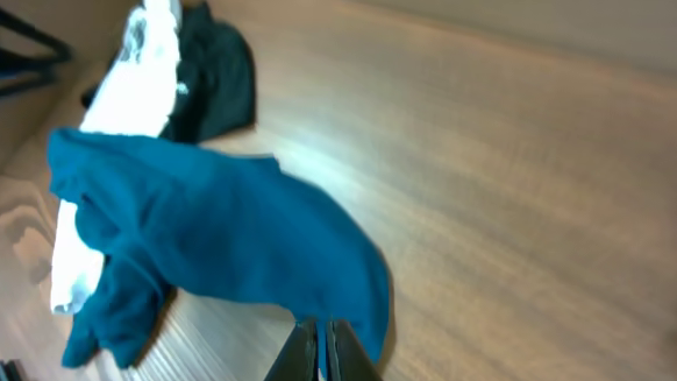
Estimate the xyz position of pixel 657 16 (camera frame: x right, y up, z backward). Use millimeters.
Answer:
(281, 152, -338)

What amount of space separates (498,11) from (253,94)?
0.347 metres

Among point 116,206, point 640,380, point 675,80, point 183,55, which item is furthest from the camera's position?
point 183,55

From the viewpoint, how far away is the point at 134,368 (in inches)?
18.11

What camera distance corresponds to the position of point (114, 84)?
659 millimetres

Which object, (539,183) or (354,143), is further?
(354,143)

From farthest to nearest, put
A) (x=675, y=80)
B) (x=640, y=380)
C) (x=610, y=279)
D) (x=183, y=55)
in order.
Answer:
(x=183, y=55), (x=675, y=80), (x=610, y=279), (x=640, y=380)

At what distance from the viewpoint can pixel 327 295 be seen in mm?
395

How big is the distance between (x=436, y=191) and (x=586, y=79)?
0.200m

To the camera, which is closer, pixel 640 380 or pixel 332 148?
pixel 640 380

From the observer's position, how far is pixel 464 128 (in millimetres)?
437

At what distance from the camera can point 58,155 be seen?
0.593m

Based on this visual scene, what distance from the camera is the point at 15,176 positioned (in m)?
0.718

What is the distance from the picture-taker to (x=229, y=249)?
1.387 ft

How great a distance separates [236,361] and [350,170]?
0.257 meters

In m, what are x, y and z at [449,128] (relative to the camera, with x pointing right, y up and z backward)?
(0.129, 0.072, -0.444)

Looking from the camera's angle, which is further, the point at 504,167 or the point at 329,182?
the point at 329,182

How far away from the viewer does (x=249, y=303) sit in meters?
0.441

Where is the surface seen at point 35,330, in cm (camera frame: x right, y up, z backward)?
(-45.0, -20.8, -54.2)

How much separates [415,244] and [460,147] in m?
0.122

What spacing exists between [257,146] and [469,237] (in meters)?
0.308

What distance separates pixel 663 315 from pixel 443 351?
0.180 meters

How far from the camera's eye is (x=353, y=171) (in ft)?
1.526
